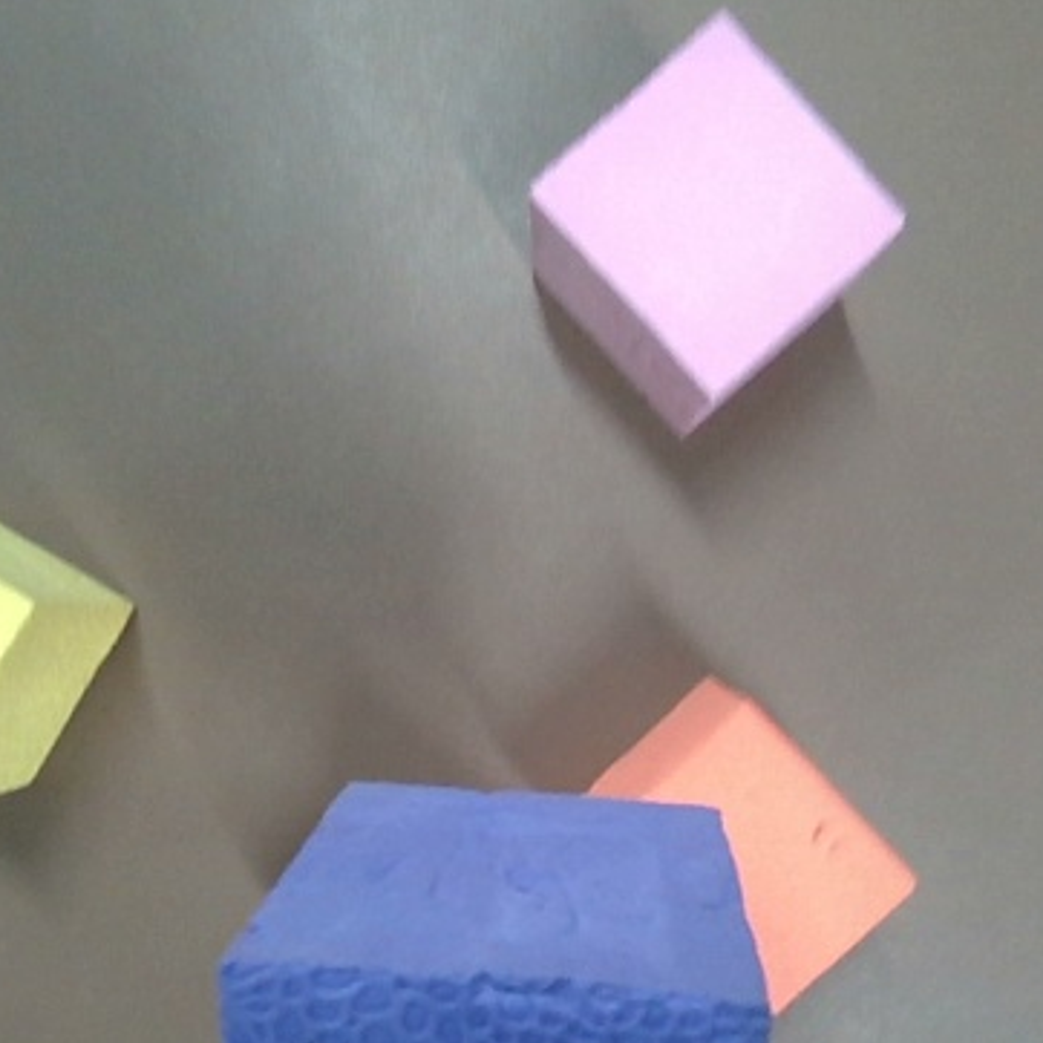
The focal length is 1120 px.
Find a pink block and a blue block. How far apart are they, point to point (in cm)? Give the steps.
Pink block: at (713, 217), depth: about 24.8 cm
Blue block: at (494, 998), depth: about 11.5 cm
Offset in the image plane: about 14.1 cm
Depth offset = 24.8 - 11.5 = 13.3 cm
Straight-line distance = sqrt(offset in the image plane^2 + depth offset^2) = sqrt(14.1^2 + 13.3^2) = 19.4 cm
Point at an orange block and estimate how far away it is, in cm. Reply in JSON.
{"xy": [819, 880], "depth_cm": 25.6}
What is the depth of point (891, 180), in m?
0.306
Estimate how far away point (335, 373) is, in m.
0.306
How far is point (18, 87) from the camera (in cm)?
29.9
